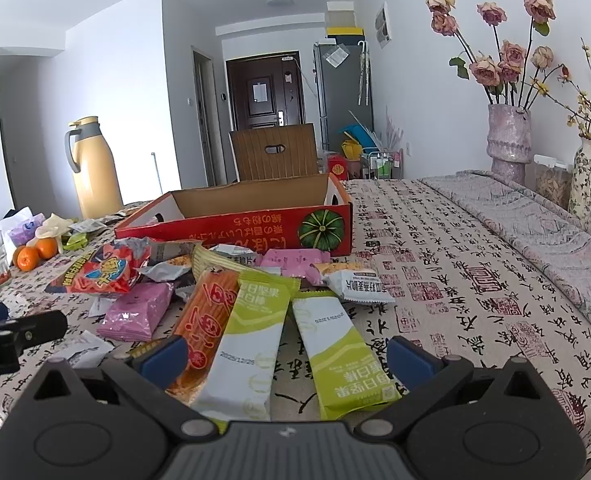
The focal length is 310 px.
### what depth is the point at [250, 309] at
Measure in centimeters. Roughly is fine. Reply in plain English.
Looking through the camera, the point at [250, 309] is about 24 cm away.

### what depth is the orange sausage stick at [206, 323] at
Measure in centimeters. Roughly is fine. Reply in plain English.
The orange sausage stick at [206, 323] is at a depth of 23 cm.

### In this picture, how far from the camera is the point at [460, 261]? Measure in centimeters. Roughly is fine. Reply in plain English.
Looking through the camera, the point at [460, 261] is about 35 cm away.

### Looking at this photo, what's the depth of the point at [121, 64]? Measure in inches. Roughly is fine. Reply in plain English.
Seen from the camera, the point at [121, 64] lies at a depth of 94 in.

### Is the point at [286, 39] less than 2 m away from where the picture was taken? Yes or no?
no

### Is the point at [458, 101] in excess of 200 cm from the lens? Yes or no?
no

